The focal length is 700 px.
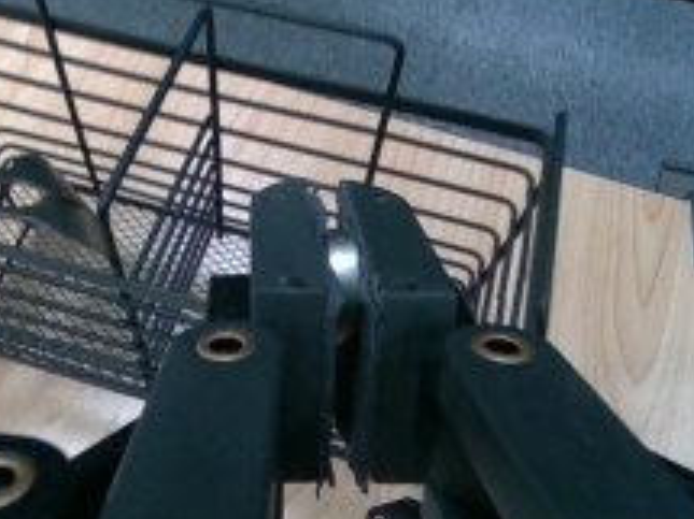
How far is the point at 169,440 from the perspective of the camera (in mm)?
62

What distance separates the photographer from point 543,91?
124.6 cm

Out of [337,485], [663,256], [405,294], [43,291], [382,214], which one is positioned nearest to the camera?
[405,294]

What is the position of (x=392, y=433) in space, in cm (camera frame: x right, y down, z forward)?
(0.6, 2.3, 9.2)

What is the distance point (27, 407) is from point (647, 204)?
30.0 cm

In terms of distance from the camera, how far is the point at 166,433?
0.206ft

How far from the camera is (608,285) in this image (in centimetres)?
33.2

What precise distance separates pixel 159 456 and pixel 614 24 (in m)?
1.46

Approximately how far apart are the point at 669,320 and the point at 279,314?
28.4 centimetres

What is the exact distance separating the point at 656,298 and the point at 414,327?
10.90 inches

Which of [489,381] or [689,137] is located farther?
[689,137]

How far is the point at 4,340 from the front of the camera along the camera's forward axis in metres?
0.28

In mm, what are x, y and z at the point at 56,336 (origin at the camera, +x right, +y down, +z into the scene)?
(-122, 33, 285)

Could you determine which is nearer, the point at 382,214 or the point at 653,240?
the point at 382,214

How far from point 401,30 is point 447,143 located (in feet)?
3.23

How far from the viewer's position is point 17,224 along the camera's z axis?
30.7cm

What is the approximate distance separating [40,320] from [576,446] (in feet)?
0.83

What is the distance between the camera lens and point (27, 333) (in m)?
0.27

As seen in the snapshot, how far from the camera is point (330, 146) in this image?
35.5 cm

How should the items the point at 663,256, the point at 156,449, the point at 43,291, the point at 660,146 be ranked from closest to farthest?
the point at 156,449 → the point at 43,291 → the point at 663,256 → the point at 660,146

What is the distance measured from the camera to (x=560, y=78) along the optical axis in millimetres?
1263

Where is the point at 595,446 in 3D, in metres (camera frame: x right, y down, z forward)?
(0.022, 0.017, 0.065)

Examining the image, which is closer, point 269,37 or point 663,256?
point 663,256
